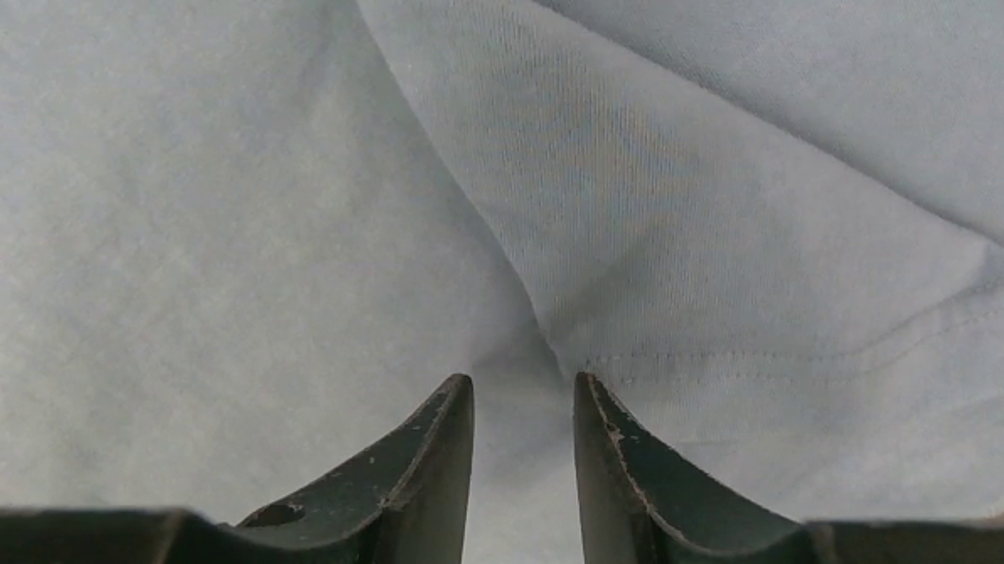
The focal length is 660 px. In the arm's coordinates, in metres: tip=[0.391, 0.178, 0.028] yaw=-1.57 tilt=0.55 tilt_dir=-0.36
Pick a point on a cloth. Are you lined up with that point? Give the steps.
Cloth: pixel (725, 150)
Going straight down, the gripper lands at: (515, 367)
Offset right in the image ≈ 0.043 m
Offset up in the image ≈ 0.051 m
Image right, in the arm's axes = (cos(yaw), sin(yaw)) = (cos(-1.57), sin(-1.57)) = (0.001, -1.000)
Image up, in the arm's axes = (-sin(yaw), cos(yaw)) = (1.000, 0.001)
Move = offset right * image right + offset up * image up = 0.043 * (0.001, -1.000) + 0.051 * (1.000, 0.001) = (0.051, -0.043) m
Target = tip + move = (0.391, 0.178) + (0.051, -0.043) = (0.442, 0.135) m
Length of the move = sqrt(0.051^2 + (-0.043)^2) = 0.067 m
Lined up (within 0.02 m)? 0.067 >= 0.02, so no
